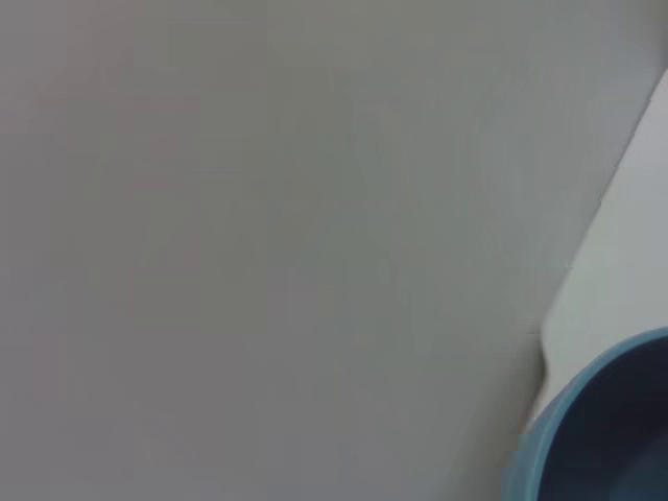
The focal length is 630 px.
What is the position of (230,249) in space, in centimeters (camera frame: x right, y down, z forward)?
(-5.3, -0.2, 34.9)

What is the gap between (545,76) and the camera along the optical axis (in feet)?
1.777

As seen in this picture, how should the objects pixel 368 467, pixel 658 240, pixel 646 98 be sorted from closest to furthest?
pixel 368 467, pixel 658 240, pixel 646 98

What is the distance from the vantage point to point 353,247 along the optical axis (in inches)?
15.74

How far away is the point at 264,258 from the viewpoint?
0.361m

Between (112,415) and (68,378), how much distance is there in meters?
0.028

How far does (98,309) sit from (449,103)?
0.288 m

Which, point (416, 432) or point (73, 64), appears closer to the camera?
point (73, 64)

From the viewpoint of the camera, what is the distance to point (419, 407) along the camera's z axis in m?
0.420

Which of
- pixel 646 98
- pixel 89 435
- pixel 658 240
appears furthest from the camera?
pixel 646 98

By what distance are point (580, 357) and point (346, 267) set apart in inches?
7.68

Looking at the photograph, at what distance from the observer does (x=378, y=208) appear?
1.362ft

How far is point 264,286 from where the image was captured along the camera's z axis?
1.181 feet

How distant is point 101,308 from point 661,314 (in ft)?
1.198

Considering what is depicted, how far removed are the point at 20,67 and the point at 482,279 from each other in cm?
32.7

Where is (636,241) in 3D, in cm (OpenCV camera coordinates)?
(24.7, -0.9, 51.3)

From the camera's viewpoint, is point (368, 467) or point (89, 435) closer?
point (89, 435)

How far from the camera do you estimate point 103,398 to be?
0.304m

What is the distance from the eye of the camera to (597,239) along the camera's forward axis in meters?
0.547

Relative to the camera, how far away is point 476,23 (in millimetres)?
490

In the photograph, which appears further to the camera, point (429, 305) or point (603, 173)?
point (603, 173)

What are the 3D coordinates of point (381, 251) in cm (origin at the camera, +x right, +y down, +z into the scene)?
(3.6, -0.2, 41.4)

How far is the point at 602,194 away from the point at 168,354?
1.419ft
